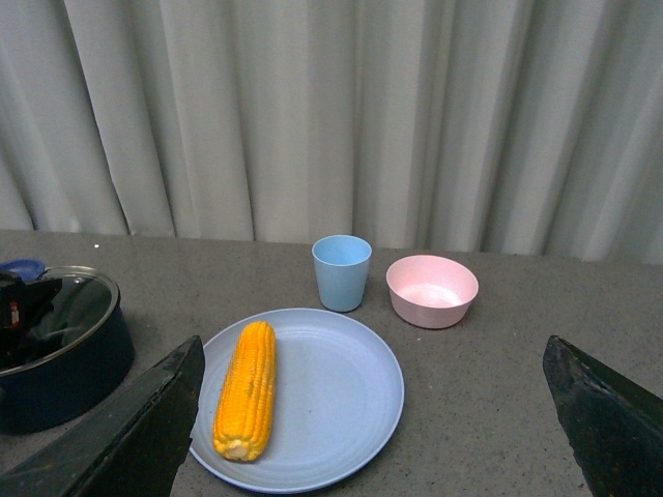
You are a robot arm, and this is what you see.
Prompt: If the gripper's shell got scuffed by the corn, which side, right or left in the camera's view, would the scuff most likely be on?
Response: left

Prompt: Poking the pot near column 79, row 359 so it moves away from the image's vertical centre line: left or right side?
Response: right

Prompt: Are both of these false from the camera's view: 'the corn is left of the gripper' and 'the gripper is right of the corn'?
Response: no

